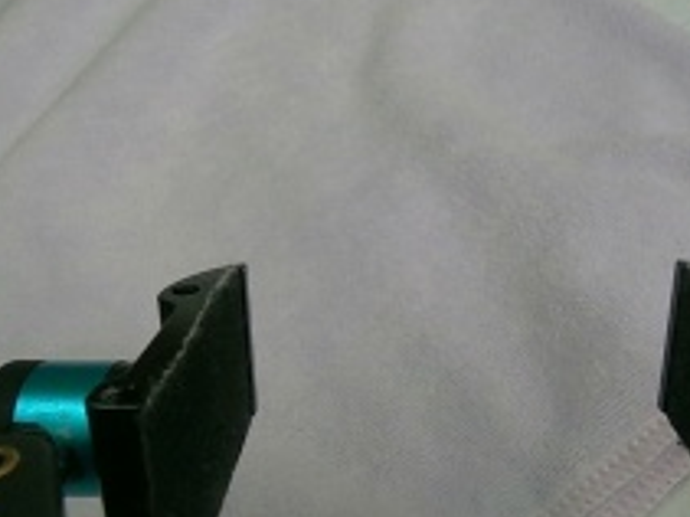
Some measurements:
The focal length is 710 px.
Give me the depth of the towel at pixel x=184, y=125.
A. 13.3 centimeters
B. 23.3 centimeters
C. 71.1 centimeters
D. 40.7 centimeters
B.
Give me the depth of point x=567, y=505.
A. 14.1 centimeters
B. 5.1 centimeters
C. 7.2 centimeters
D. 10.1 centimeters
A.
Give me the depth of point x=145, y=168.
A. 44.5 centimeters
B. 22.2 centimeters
B.
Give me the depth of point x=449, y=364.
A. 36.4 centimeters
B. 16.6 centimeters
B.
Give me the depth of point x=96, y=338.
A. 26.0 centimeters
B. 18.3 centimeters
B.
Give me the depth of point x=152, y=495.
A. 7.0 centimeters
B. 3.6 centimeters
A.
